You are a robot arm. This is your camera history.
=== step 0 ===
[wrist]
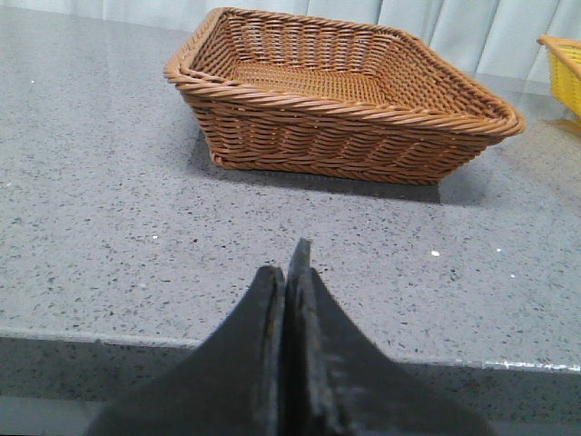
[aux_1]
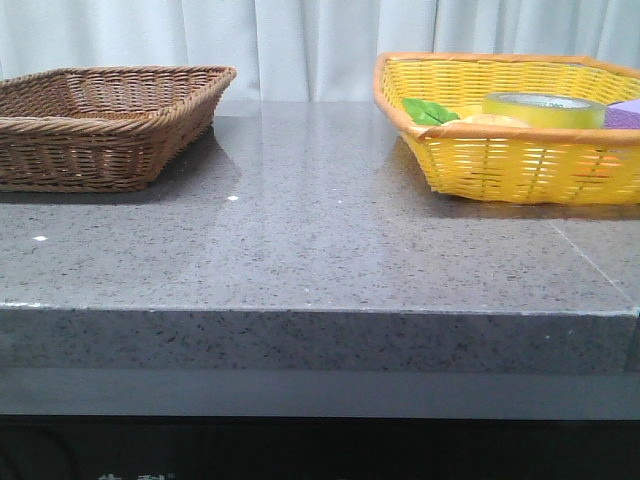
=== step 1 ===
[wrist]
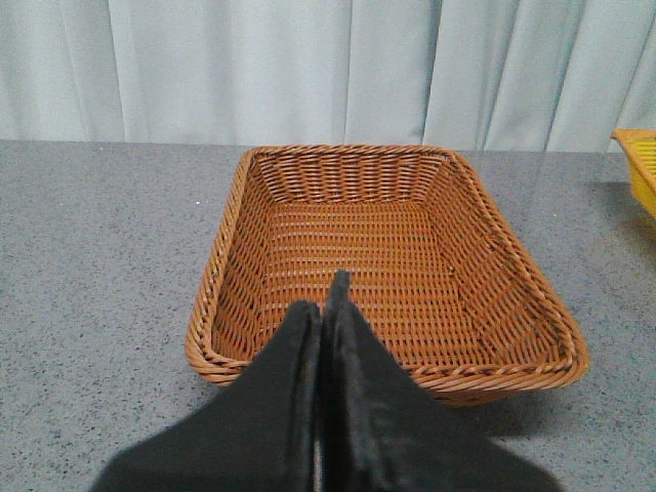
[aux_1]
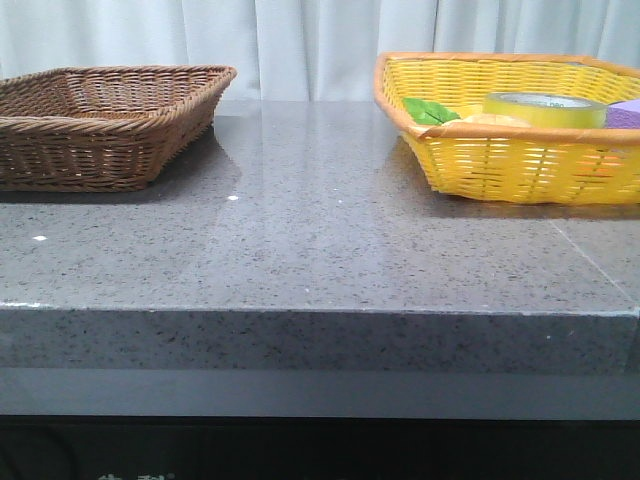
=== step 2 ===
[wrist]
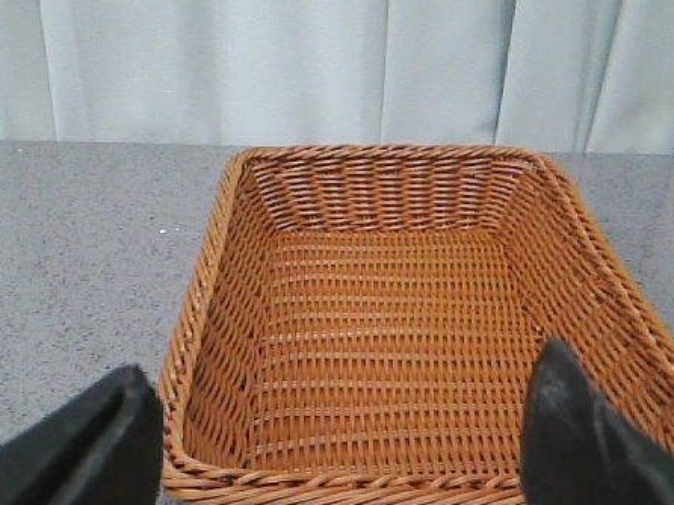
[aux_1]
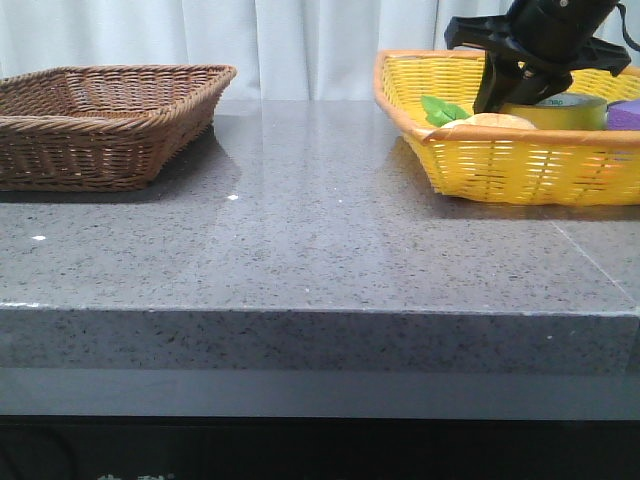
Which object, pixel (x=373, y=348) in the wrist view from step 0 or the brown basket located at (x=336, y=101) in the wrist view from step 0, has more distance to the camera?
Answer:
brown basket located at (x=336, y=101) in the wrist view from step 0
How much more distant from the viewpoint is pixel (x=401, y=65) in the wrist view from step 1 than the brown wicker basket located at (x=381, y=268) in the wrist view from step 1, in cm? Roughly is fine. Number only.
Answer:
21
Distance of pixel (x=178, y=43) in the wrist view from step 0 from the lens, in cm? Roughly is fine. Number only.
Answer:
65
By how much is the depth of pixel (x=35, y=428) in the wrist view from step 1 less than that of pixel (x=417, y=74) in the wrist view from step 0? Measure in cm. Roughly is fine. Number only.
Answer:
14
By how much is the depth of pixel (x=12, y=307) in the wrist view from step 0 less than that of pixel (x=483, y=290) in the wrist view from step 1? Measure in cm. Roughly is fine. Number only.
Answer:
22
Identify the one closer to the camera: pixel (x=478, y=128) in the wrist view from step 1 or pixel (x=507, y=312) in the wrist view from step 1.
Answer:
pixel (x=507, y=312) in the wrist view from step 1
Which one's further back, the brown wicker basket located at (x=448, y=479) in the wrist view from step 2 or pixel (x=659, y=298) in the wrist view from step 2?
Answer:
pixel (x=659, y=298) in the wrist view from step 2
